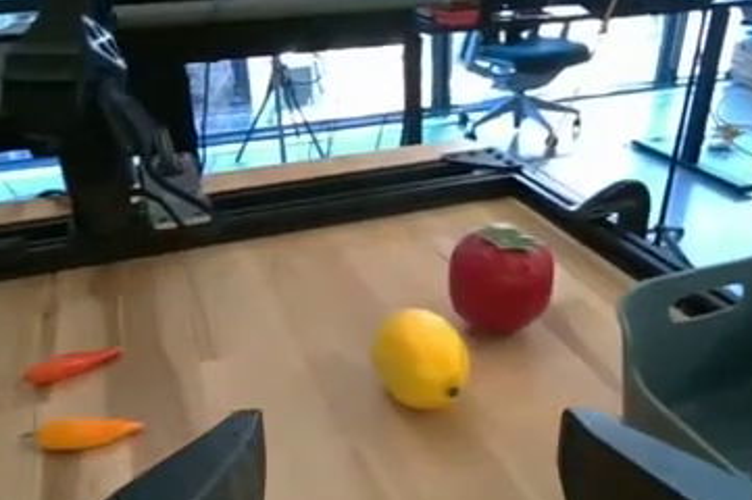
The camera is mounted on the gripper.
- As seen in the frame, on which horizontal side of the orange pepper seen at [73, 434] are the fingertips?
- Right.
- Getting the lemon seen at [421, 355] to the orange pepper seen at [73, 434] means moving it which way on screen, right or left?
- Left.
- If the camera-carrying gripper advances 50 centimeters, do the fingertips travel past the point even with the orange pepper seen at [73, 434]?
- Yes.
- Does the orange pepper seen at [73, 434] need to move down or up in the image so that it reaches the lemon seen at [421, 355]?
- Up.
